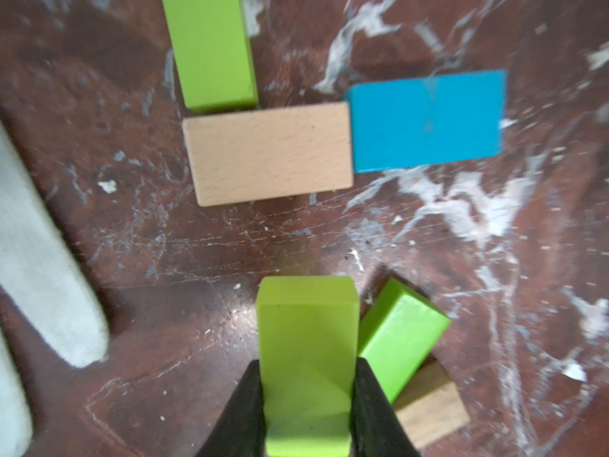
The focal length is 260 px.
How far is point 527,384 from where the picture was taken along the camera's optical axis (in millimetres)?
150

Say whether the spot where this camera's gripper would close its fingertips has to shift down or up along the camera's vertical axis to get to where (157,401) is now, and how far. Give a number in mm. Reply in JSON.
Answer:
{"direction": "down", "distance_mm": 32}

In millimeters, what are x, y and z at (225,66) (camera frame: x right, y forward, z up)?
(-27, 88, 52)

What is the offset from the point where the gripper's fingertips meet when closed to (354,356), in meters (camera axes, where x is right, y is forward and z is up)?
(0.013, -0.018, 0.014)

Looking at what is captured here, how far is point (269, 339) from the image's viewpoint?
76mm

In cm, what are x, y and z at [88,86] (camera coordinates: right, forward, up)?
(-8.1, 9.7, 5.0)

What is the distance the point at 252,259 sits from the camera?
0.12 m

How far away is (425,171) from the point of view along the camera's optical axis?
0.378ft

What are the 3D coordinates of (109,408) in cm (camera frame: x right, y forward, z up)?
(-9.8, 13.0, -8.5)

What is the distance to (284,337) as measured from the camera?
75 mm

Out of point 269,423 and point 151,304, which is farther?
point 151,304

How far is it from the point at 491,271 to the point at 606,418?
141 mm

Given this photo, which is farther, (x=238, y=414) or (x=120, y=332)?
(x=120, y=332)

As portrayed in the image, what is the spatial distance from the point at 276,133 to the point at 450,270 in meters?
0.10

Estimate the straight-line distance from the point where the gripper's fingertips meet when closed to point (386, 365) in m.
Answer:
0.05

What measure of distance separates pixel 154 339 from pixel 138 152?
0.08 m

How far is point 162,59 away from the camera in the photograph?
0.10 meters

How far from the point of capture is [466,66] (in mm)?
106

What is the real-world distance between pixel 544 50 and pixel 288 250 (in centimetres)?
13.7

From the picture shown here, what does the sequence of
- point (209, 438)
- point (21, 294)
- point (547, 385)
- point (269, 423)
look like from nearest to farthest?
point (209, 438) → point (269, 423) → point (21, 294) → point (547, 385)

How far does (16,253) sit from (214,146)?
8.9cm

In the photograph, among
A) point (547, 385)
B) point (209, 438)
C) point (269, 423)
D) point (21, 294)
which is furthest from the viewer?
point (547, 385)

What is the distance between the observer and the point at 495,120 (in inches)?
3.85

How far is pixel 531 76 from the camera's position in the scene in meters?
0.11

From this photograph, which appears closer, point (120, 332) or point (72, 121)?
point (72, 121)

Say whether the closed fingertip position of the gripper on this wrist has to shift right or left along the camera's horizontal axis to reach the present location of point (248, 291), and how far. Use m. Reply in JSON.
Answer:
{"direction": "left", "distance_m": 0.028}

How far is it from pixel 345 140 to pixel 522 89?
3.39 inches
